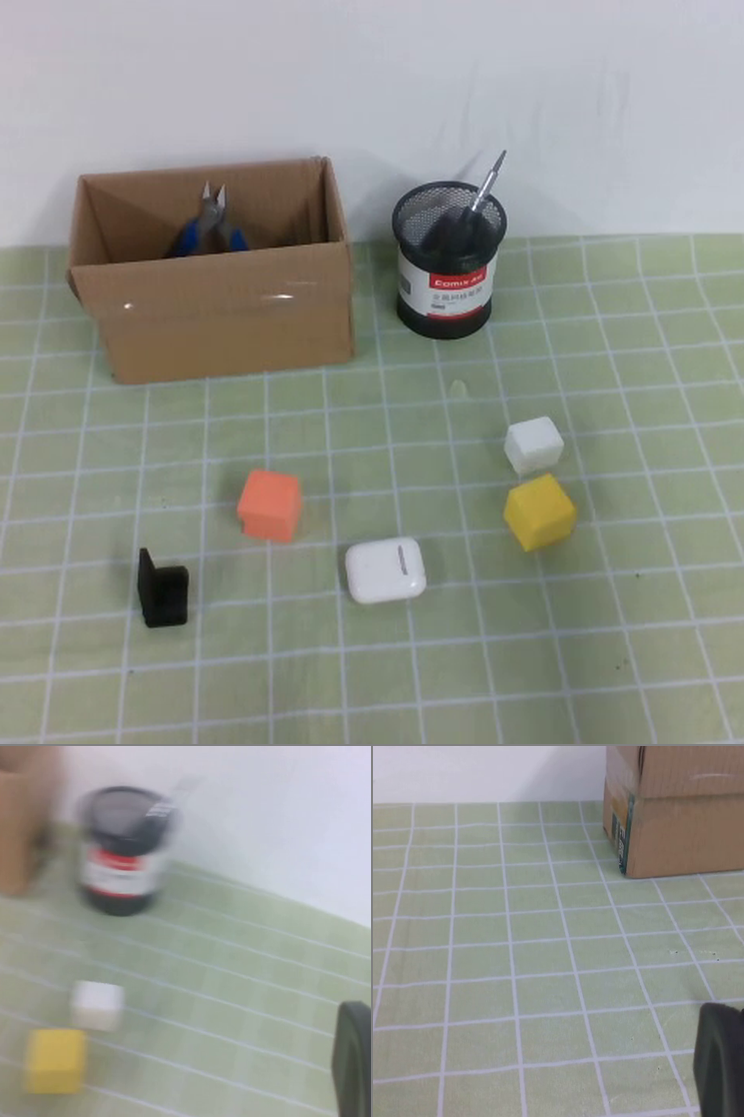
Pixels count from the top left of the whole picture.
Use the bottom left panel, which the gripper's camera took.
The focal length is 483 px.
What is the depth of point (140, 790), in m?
0.505
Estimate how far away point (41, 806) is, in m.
0.497
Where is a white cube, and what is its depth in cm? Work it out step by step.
Position in the image: (98, 1004)
Endpoints: (93, 1029), (100, 982)
Span in pixels = sqrt((100 - 93)^2 + (1029 - 982)^2) = 48 px
Actual span ≈ 4.0 cm
Depth = focal length * actual span / span in pixels = 483 * 4.0 / 48 = 40.2 cm
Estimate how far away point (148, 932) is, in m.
0.504
